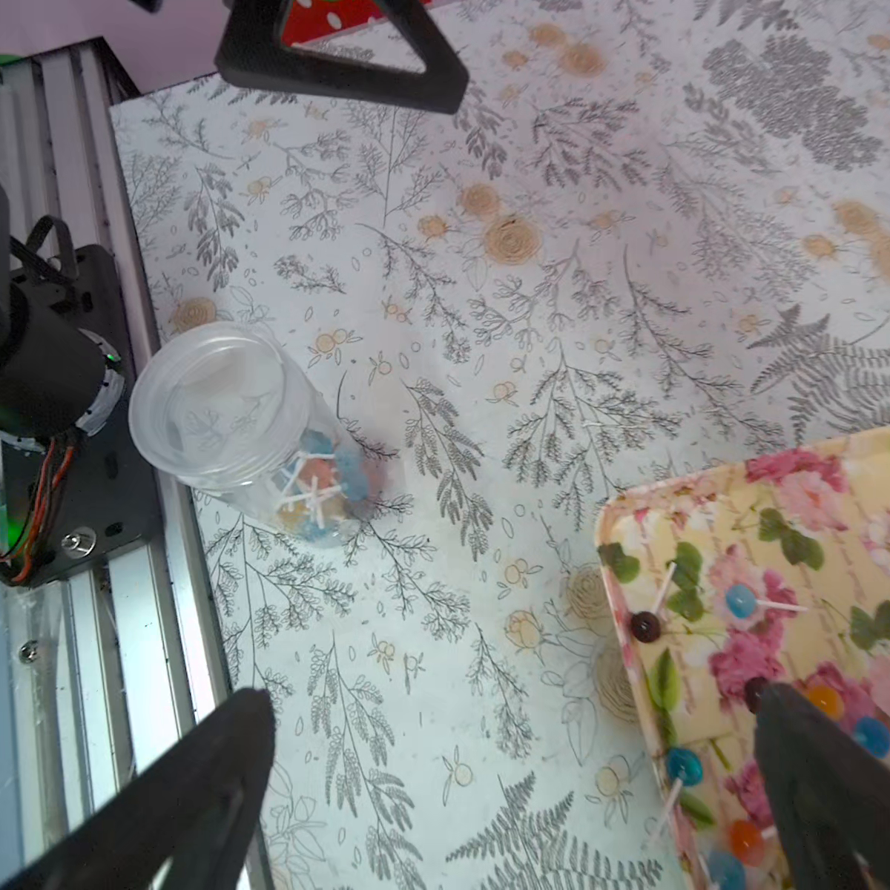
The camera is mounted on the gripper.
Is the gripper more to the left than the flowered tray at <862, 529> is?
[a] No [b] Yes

[b] Yes

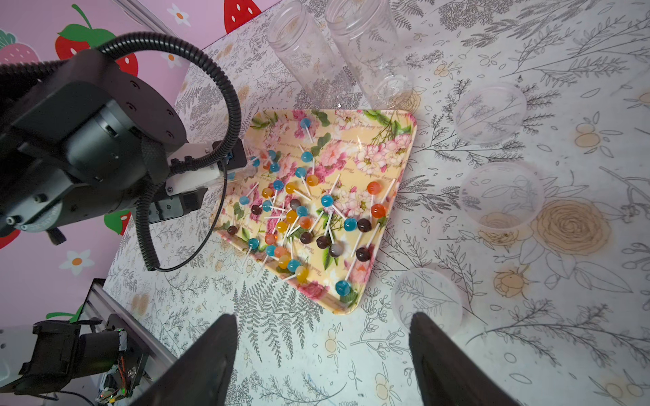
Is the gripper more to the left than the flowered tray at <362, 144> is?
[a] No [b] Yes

[b] Yes

